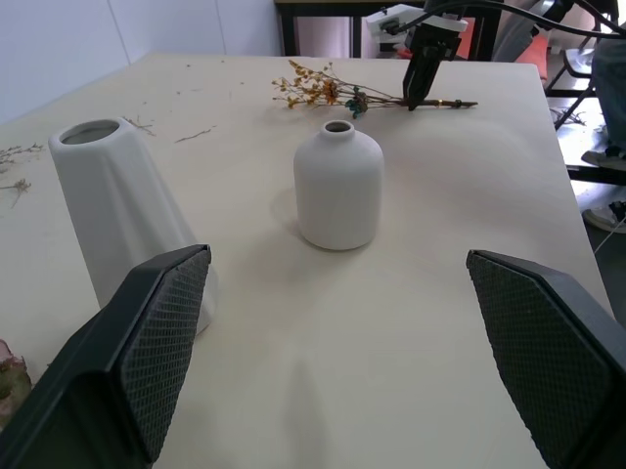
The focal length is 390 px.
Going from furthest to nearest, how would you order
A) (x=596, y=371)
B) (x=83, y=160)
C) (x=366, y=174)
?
(x=366, y=174) → (x=83, y=160) → (x=596, y=371)

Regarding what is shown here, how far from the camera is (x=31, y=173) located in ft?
1.50

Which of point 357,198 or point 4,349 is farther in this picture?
point 357,198

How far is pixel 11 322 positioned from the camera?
0.28 metres

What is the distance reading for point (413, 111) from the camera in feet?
1.75

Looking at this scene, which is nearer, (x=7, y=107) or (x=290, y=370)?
(x=290, y=370)

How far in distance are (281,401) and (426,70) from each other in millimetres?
428

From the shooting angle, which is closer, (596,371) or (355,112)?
(596,371)

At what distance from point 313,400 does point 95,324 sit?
0.589 feet

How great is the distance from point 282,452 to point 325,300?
0.352 feet

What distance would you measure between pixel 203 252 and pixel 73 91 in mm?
759

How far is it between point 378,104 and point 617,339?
0.54 metres

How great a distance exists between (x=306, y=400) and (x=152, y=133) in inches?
17.45

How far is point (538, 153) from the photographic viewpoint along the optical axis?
42.4cm

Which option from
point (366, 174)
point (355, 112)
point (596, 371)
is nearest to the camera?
point (596, 371)

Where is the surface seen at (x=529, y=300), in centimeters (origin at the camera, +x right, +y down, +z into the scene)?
(4.3, 1.3, 7.5)

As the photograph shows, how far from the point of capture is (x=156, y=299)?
0.07 meters

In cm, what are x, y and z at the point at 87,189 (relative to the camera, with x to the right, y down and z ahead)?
(-11.1, -2.3, 18.8)

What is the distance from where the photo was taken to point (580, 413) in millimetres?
62

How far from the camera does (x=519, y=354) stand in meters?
0.08

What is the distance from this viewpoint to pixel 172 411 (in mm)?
77

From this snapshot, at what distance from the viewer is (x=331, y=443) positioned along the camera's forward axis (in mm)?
200

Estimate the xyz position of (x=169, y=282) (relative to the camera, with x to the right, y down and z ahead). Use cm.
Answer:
(-2.8, 0.9, 7.6)
